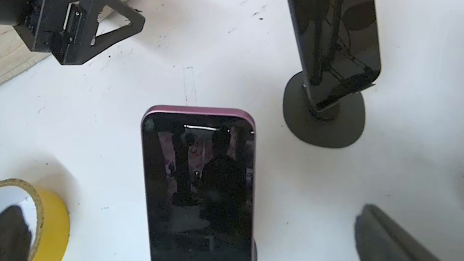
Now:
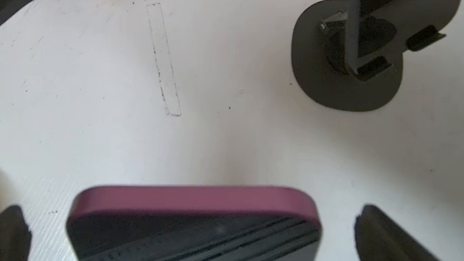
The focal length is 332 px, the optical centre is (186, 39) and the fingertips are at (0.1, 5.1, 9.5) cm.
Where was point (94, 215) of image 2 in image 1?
[157, 113]
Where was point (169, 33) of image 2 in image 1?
[197, 87]
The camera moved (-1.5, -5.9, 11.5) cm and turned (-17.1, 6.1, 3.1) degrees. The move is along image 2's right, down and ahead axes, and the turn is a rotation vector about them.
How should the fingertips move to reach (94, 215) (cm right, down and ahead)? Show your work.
Match in image 1: (157, 113)
Lens distortion: small
With the camera's turn undone = (157, 113) rotated by (17.1, -6.1, -3.1) degrees = (123, 15)
Disparity in y = 15 - 215 = -200 px
Pixels from centre = 15 - 39 = -24 px
Depth = (focal length × move down - pixels from centre × move ahead) / disparity = (332 × (-5.9) - (-24) × 11.5) / (-200) = (-1958.8 - (-276)) / (-200) = -1682.8 / (-200) = 8.4 cm
Right of the camera ≈ -2.3 cm
Down from the camera ≈ 4.2 cm
Offset = (right, down, depth) - fingertips = (-2.3, 4.2, 8.4) - (0.1, 5.1, 9.5) = (-2.4, -0.9, -1.1) cm
Between the fingers? maybe
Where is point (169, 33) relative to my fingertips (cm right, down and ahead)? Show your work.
Match in image 1: (197, 87)
Lens distortion: small, but non-square pixels can throw off triangulation
Depth ≈ 26.9 cm
Right of the camera = (x - centre x) × depth / focal length = (169 - 186) × 26.9 / 332 = -1.4 cm
Down from the camera = (y - centre y) × depth / focal length = (33 - 39) × 26.9 / 332 = -0.5 cm
Offset = (right, down, depth) - fingertips = (-1.4, -0.5, 26.9) - (0.1, 5.1, 9.5) = (-1.5, -5.6, 17.4) cm
Between the fingers? no
